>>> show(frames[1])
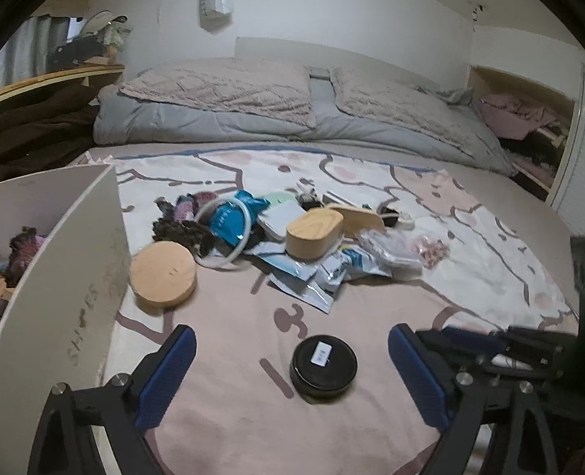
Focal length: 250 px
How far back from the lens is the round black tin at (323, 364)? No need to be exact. Roughly 16 centimetres.
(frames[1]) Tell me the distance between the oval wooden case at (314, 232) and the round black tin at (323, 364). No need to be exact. Roughly 13 centimetres.
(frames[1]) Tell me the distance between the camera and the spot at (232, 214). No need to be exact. Roughly 27 centimetres.
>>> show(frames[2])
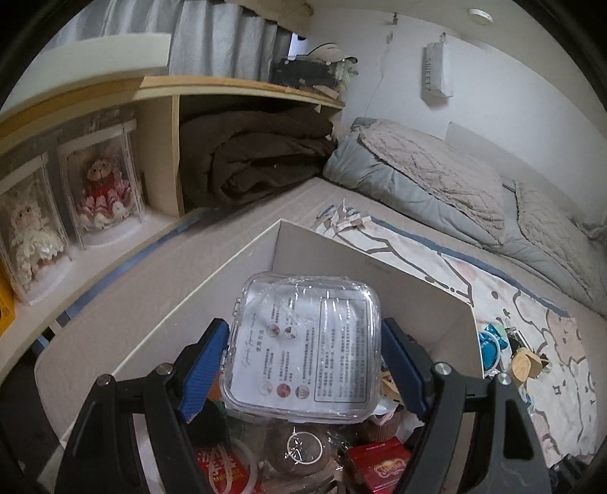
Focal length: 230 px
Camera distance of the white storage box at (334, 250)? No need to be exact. Roughly 27 centimetres.
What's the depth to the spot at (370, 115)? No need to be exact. Roughly 101 centimetres.
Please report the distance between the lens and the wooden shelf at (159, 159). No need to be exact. Roughly 36 centimetres.
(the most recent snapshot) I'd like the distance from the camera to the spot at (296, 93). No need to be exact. Roughly 60 centimetres.
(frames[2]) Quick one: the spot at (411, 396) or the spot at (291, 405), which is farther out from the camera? The spot at (291, 405).
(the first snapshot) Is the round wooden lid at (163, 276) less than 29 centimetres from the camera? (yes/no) Yes.
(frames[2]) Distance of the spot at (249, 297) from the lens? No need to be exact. Roughly 12 centimetres.
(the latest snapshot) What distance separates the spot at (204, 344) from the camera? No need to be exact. Roughly 9 centimetres.
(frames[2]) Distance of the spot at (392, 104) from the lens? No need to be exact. Roughly 92 centimetres.
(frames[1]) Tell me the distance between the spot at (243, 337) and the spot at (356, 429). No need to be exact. Roughly 11 centimetres.
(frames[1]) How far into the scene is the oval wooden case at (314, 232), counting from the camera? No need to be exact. Roughly 25 centimetres.
